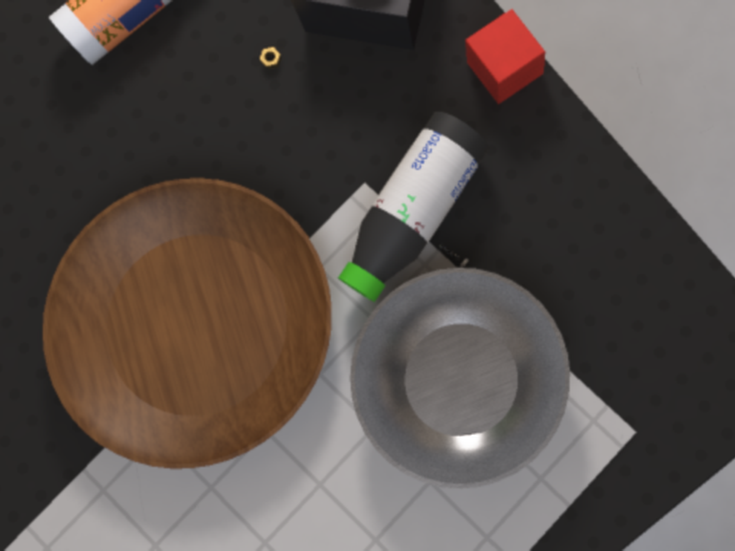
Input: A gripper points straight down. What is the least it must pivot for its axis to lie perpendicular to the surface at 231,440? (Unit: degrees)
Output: 35
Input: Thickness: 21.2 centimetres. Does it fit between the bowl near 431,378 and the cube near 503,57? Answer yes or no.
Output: no
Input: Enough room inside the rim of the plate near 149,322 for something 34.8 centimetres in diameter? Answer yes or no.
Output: no
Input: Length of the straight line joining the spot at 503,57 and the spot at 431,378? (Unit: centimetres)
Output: 22.5
